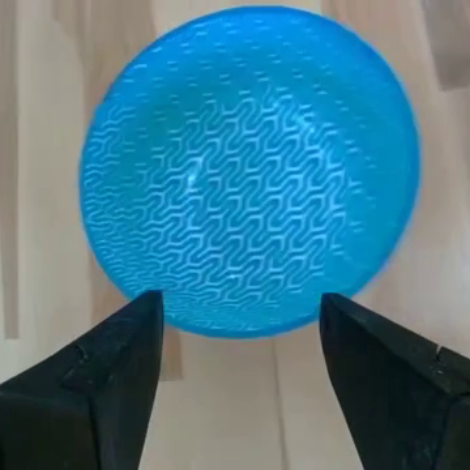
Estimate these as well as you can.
### What is the depth gap between the gripper fingertips and the blue bowl seen at (250, 161), along the approach direction only? Give it in cm. Tell me briefly.
Close to 7.2 cm.

### To aim at the blue bowl seen at (250, 161), where should the TCP go, across and up or down? Give it in cm. Tell me briefly.
0.7 cm right and 2.5 cm up should do it.

